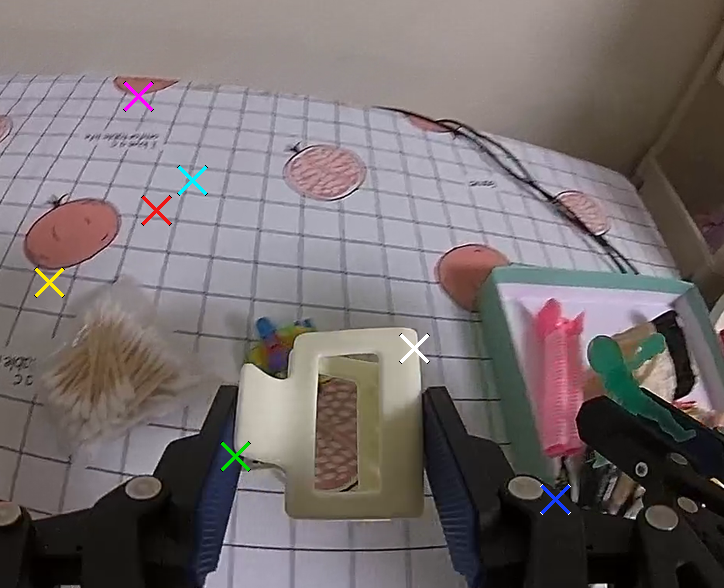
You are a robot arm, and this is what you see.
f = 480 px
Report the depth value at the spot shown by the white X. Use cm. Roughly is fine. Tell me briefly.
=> Roughly 12 centimeters.
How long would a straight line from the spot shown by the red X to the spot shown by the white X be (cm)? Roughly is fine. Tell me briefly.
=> That's roughly 25 centimeters.
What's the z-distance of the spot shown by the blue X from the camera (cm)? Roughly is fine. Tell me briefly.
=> Looks like 7 centimeters.
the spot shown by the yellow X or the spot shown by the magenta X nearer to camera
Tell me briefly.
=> It's the spot shown by the yellow X.
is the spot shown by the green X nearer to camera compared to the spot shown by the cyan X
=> yes
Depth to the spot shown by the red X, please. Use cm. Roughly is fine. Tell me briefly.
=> I'd estimate 31 centimeters.
